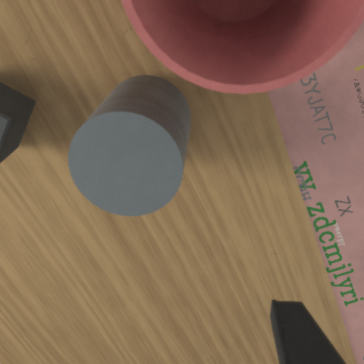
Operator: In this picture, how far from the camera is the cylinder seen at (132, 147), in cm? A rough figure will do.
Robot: 17cm
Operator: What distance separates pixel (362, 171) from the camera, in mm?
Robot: 236mm
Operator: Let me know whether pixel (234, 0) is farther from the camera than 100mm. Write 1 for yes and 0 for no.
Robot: 1
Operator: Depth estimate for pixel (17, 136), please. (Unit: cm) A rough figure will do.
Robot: 23cm
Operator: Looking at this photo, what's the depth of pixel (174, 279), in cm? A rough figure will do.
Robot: 28cm
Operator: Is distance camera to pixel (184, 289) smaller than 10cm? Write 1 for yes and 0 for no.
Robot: 0
